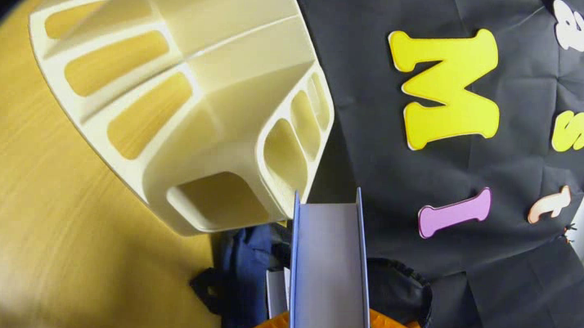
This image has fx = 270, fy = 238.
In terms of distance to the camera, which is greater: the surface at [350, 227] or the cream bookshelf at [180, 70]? The cream bookshelf at [180, 70]
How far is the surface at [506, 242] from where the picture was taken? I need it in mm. 740mm
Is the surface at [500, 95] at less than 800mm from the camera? Yep
